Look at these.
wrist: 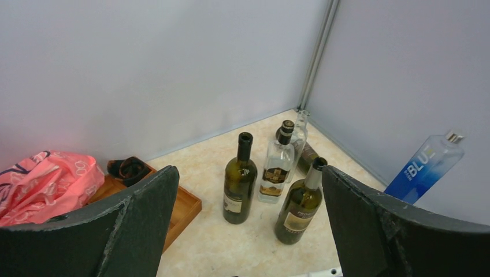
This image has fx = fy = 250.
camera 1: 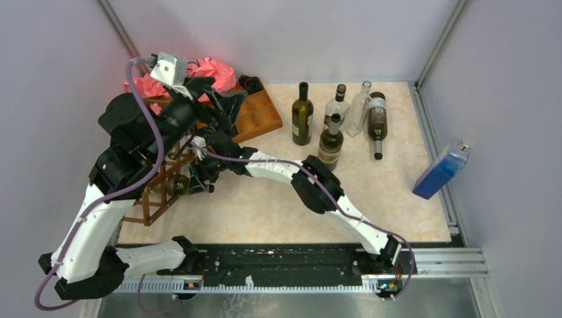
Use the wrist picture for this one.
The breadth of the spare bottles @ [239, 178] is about 70 mm.
